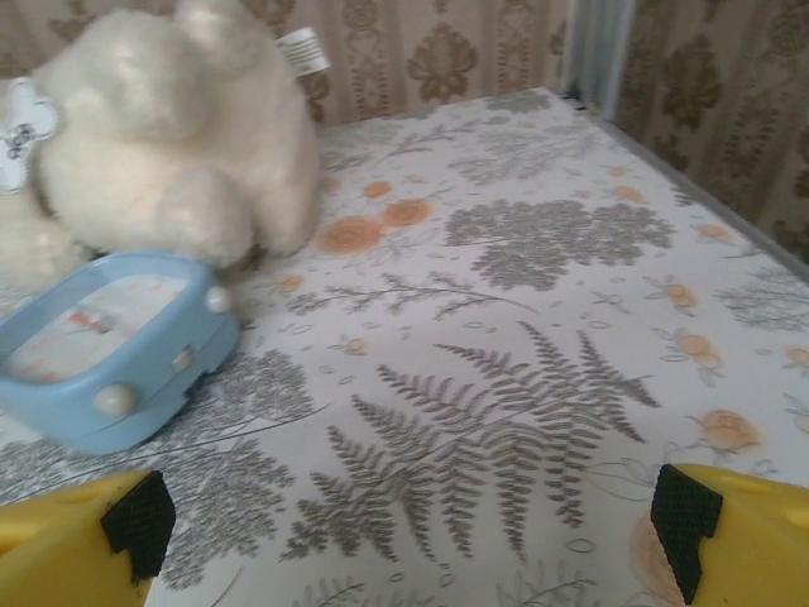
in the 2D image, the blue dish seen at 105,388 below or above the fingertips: Above.
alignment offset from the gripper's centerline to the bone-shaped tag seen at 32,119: Left by 18.4 cm, up by 5.2 cm.
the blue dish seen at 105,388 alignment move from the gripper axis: Left by 11.1 cm, down by 3.2 cm.
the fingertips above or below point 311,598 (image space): Above.
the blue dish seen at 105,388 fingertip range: 14.1 cm.
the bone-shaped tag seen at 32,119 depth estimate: 23.9 cm.
